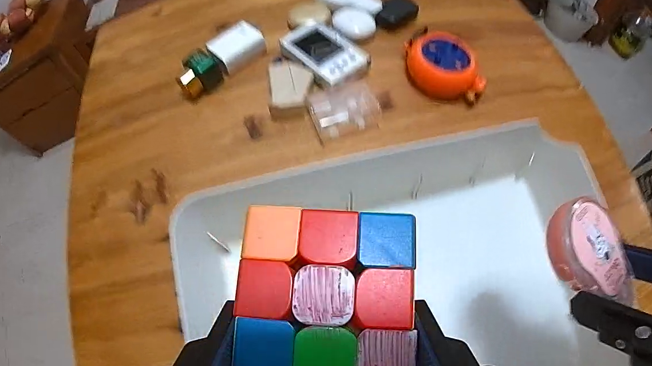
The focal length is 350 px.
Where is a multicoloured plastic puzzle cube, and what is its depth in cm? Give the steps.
Position in the image: (326, 297)
Endpoints: (235, 292), (413, 302)
Size in the image = √((413 - 235)² + (302 - 292)²) = 178 px
Real size ≈ 5.3 cm
Distance = focal length × real size / size in the image = 350 × 5.3 / 178 = 10.4 cm
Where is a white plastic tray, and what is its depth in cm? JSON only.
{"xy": [540, 202], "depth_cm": 28.7}
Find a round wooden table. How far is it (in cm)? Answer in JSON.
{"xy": [139, 134], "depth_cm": 34.8}
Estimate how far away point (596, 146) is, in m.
0.32
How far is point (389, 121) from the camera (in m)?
0.34
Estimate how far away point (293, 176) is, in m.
0.23
